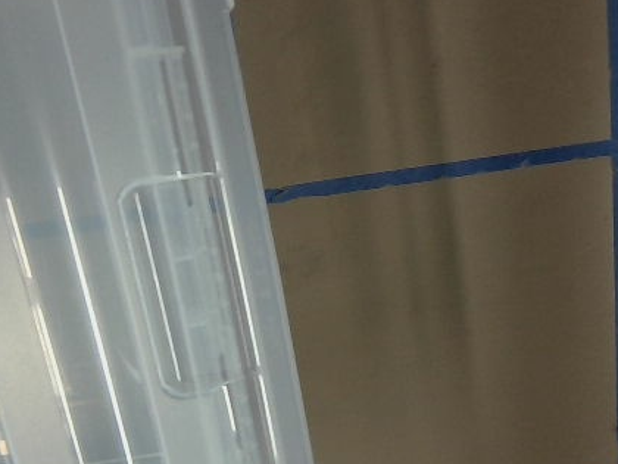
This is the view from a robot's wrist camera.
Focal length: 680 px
Estimate the distance from the camera to the surface at (573, 5). I need it in cm. Round it. ~43 cm
Which has more distance from the camera: the surface at (59, 268) or the surface at (437, 170)? the surface at (437, 170)
Depth estimate for the surface at (272, 383), please. I need it in cm. Round it. ~28 cm
What's the distance between the surface at (448, 208) and the surface at (573, 5) in cm? Round it. ~14 cm
What depth does the camera see the surface at (392, 346) at in cm? Round it. ~46 cm
What's the depth of the surface at (450, 67) in this frame in cm? Round it. ~43 cm
